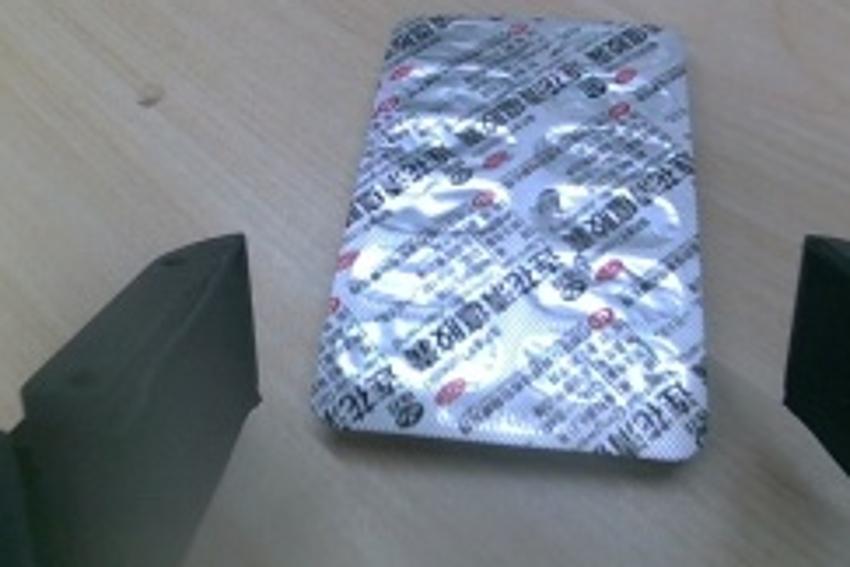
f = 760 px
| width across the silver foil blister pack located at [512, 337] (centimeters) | 5.7 |
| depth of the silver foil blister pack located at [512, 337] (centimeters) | 11.5 |
